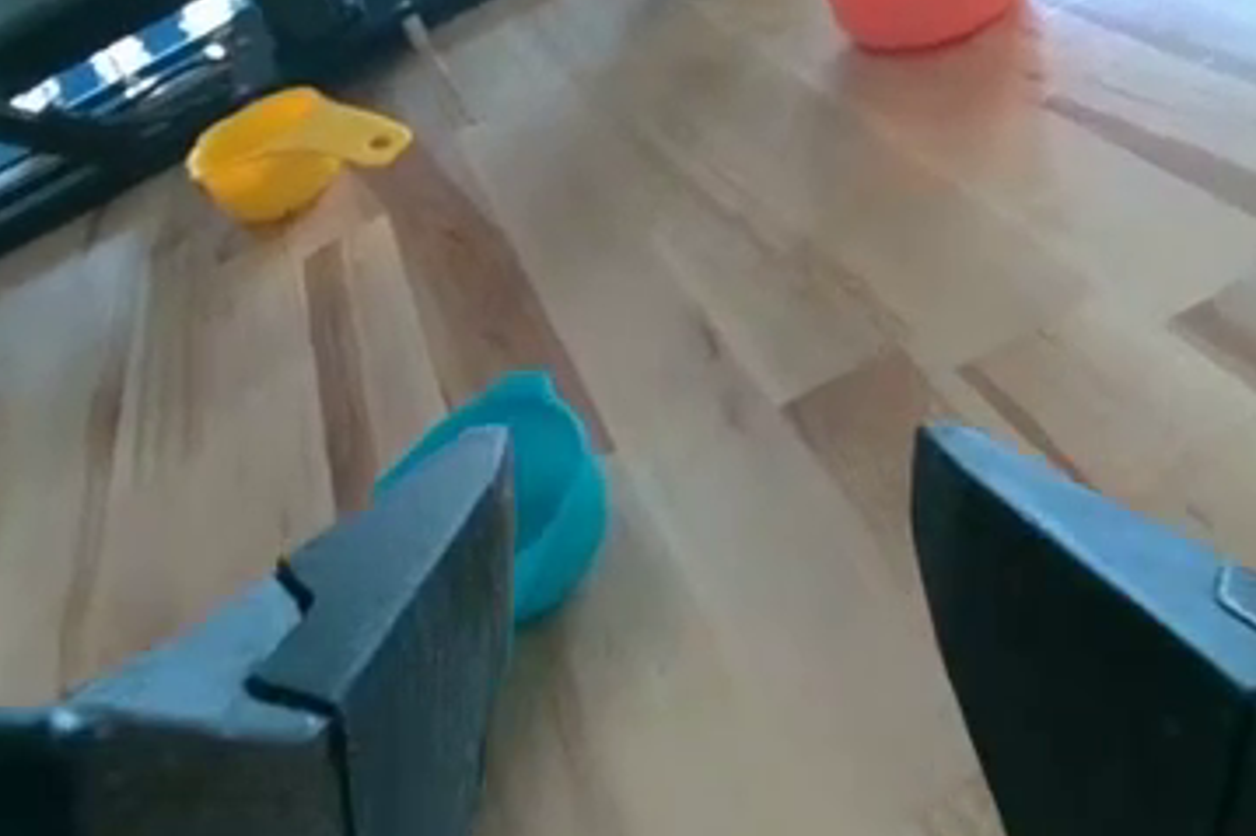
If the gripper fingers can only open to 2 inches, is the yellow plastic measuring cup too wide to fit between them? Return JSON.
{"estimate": true}
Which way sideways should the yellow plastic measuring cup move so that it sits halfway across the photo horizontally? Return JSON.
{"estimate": "right"}
